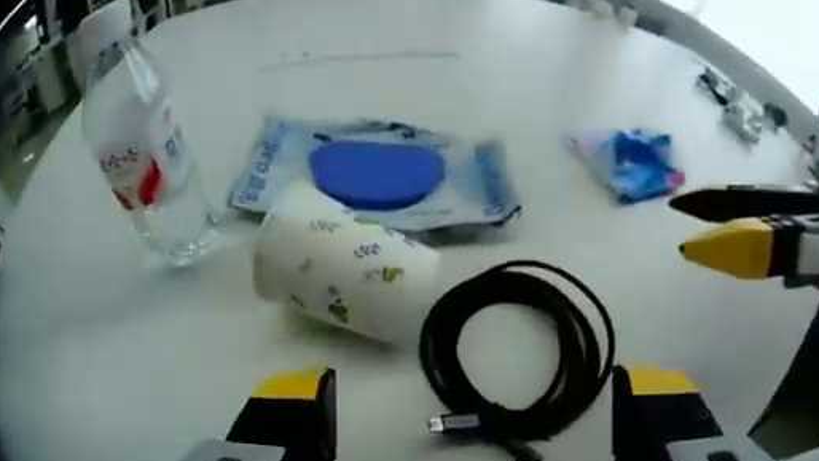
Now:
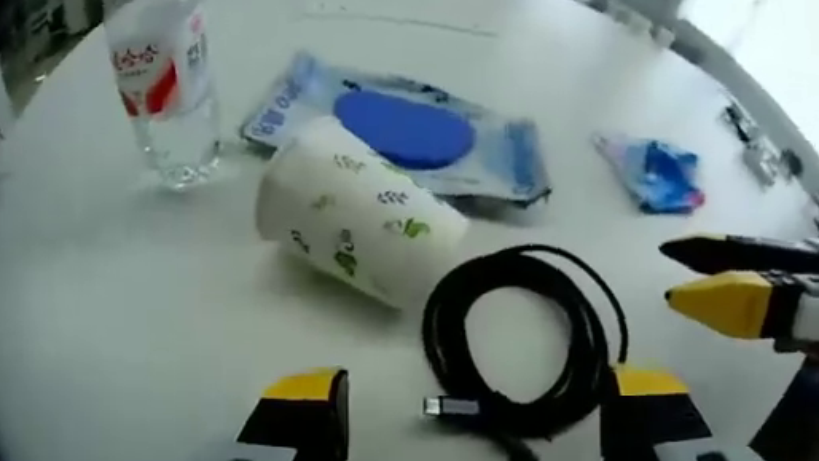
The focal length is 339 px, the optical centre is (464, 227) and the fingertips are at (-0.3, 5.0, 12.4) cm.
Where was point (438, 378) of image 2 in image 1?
[440, 398]
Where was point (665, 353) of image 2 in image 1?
[658, 348]
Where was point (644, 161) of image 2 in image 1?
[615, 154]
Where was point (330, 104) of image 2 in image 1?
[305, 160]
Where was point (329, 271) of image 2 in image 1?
[326, 321]
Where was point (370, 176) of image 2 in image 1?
[345, 234]
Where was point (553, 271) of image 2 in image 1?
[538, 282]
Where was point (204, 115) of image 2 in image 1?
[192, 193]
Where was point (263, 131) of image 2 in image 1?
[248, 198]
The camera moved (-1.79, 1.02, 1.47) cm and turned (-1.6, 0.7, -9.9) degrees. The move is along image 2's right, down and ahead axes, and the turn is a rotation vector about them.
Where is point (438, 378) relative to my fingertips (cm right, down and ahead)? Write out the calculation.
In image 1: (440, 398)
Lens distortion: too large to triangulate
Estimated depth: about 15.3 cm
Right of the camera: about -1.3 cm
Down from the camera: about 7.3 cm
Offset = (right, down, depth) - fingertips = (-1.3, 7.3, 15.3) - (-0.3, 5.0, 12.4) = (-1.0, 2.3, 2.9) cm
Between the fingers? no
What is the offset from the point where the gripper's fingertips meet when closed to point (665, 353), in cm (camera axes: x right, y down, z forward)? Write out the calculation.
In image 1: (658, 348)
Lens distortion: too large to triangulate
Estimated depth: about 20.4 cm
Right of the camera: about 14.7 cm
Down from the camera: about 9.2 cm
Offset = (right, down, depth) - fingertips = (14.7, 9.2, 20.4) - (-0.3, 5.0, 12.4) = (15.0, 4.2, 8.0) cm
Between the fingers? no
